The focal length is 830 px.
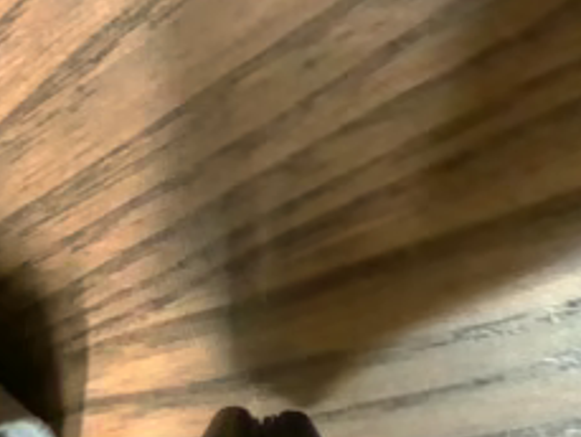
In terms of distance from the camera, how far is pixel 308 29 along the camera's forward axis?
0.071m

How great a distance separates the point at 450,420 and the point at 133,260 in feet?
0.134

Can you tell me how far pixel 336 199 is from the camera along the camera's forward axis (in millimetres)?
82

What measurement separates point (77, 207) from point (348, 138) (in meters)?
0.034

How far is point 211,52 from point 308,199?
18mm

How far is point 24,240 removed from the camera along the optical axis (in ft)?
0.323

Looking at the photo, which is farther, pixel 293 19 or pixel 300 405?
pixel 300 405

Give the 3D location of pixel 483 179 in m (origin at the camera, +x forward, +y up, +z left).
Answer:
(0.076, 0.004, -0.018)

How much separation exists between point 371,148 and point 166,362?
0.146 ft

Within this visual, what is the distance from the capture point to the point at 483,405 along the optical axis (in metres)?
0.095

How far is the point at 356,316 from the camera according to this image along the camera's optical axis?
9.1 centimetres

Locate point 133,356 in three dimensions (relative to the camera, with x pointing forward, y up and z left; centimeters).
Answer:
(10.7, -1.8, 2.0)

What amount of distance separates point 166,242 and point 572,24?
49mm

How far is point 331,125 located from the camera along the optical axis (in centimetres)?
7.7

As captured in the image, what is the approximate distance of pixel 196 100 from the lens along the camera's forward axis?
3.10 inches

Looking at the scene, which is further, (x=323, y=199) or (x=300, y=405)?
(x=300, y=405)

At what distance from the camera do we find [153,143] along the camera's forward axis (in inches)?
3.29

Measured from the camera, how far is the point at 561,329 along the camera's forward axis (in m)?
0.085

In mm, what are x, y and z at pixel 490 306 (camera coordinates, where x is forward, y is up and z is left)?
(85, -9, -20)

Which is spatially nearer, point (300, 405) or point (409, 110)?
point (409, 110)

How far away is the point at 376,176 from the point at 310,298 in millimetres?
19
